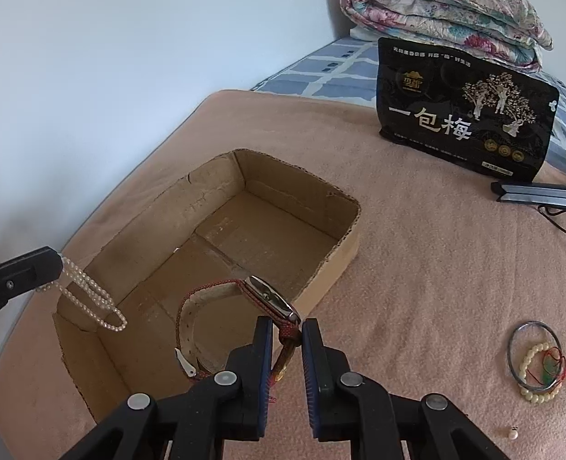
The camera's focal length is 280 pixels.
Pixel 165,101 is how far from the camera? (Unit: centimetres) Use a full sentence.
Measured from the camera, pixel 165,101 is 44.6 centimeters away.
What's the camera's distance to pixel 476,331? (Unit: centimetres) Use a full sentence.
From the viewpoint of this photo, pixel 476,331 is 19.0 centimeters away.
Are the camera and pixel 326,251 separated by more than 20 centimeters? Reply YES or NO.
YES
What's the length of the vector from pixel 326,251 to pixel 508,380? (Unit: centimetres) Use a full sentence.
Measured in 3D, the distance from pixel 326,251 to pixel 508,380 is 21.1 centimeters.
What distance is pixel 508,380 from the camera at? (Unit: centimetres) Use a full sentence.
Pixel 508,380 lies at roughly 15.3 centimeters from the camera.
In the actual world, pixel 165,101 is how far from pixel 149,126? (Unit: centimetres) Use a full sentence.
The distance from pixel 165,101 to pixel 149,126 is 5.7 centimeters.
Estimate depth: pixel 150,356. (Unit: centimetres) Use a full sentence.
The distance from the camera to pixel 150,356 is 21.5 centimeters.
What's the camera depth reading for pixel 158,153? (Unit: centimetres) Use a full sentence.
Seen from the camera, pixel 158,153 lies at a depth of 43.9 centimeters.
